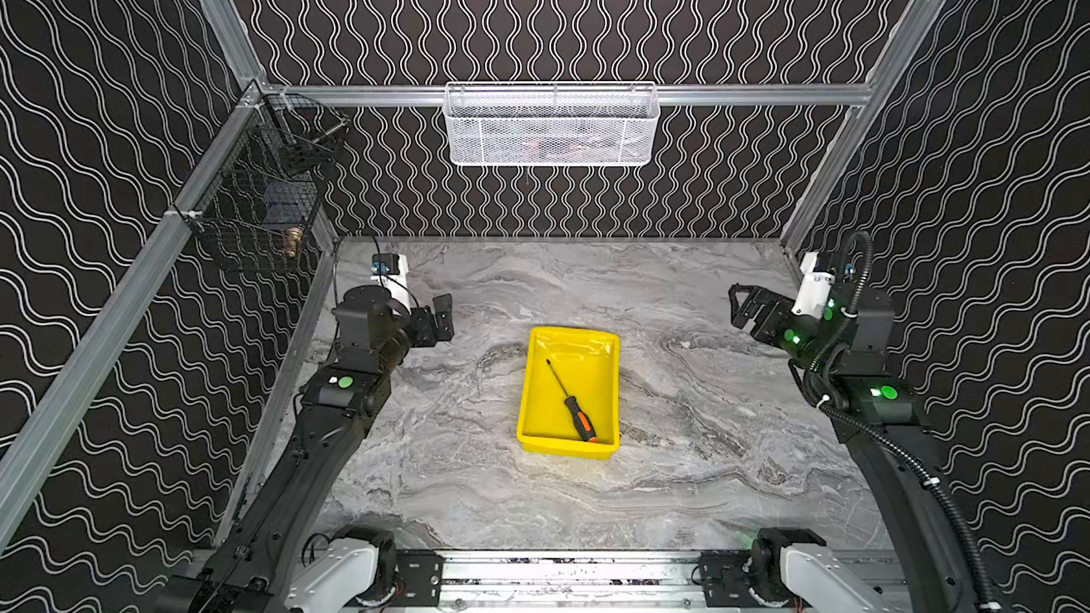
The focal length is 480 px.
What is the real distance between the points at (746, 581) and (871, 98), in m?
0.91
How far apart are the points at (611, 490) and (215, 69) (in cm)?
101.0
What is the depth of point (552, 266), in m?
1.18
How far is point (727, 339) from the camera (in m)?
1.05
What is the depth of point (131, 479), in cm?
65.5
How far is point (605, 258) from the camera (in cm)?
120.1
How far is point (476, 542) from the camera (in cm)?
79.8
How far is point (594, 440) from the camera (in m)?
0.88
